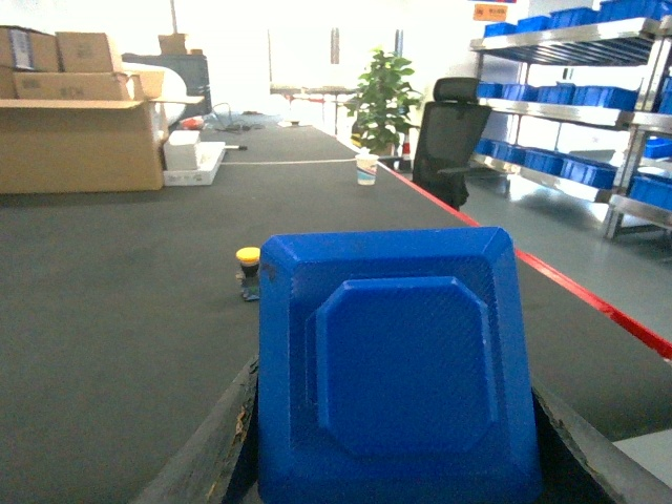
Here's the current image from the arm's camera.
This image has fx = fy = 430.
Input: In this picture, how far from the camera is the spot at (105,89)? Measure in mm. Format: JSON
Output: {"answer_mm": 1109}
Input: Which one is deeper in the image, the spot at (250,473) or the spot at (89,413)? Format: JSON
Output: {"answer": "spot at (89,413)"}
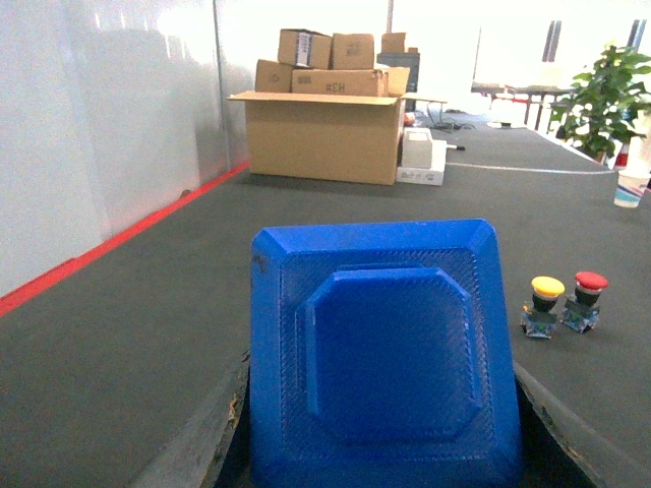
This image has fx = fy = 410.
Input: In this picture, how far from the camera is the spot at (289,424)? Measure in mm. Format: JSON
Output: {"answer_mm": 67}
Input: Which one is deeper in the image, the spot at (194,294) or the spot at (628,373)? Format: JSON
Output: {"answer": "spot at (194,294)"}
